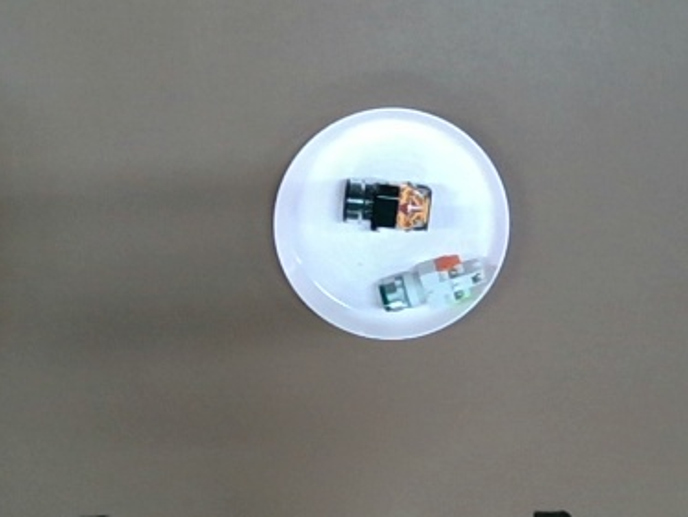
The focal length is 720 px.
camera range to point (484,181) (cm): 55.7
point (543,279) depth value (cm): 58.1
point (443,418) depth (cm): 61.4
